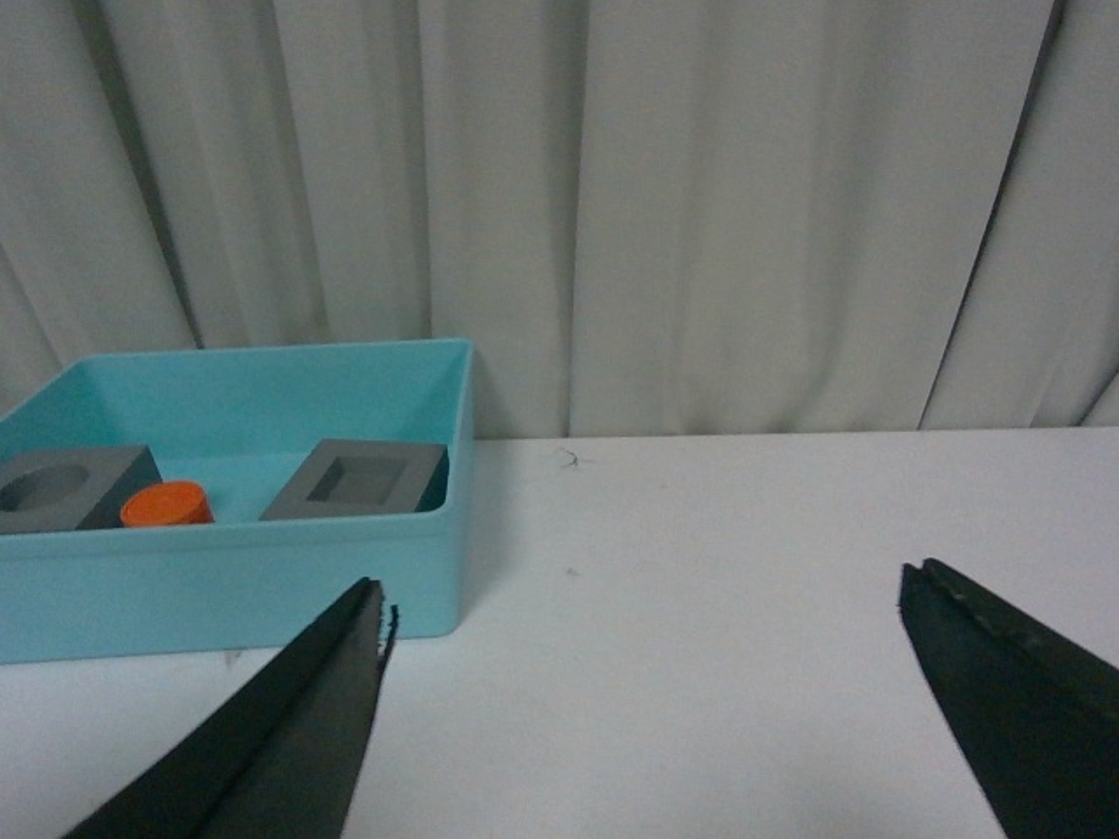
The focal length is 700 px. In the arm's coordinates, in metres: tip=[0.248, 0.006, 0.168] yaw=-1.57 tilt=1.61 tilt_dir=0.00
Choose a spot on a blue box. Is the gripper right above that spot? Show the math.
Blue box: pixel (229, 579)
Spot straight below the gripper: below the image
Error right in the image ~ -0.198 m
Error up in the image ~ 0.227 m
Image right, in the arm's axes = (cos(yaw), sin(yaw)) = (cos(-1.57), sin(-1.57)) = (0.001, -1.000)
Image up, in the arm's axes = (-sin(yaw), cos(yaw)) = (1.000, 0.001)
Move = error right * image right + error up * image up = -0.198 * (0.001, -1.000) + 0.227 * (1.000, 0.001) = (0.227, 0.198) m
Goal = tip + move = (0.248, 0.006) + (0.227, 0.198) = (0.475, 0.204) m
Length of the move = sqrt(0.227**2 + 0.198**2) = 0.301 m
Lined up (within 0.02 m)? 0.301 >= 0.02, so no
